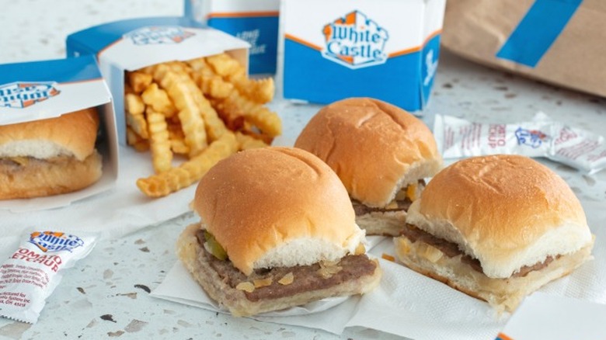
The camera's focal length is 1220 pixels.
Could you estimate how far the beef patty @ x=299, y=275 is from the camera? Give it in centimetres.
about 44.2 cm
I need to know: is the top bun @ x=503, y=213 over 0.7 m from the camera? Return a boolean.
false
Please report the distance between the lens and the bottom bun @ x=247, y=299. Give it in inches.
about 17.2 in
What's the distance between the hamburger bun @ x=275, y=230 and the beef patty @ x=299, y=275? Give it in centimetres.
about 2.1 cm
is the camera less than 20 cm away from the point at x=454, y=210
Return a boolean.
false
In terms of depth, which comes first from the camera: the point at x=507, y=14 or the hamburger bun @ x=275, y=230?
the hamburger bun @ x=275, y=230
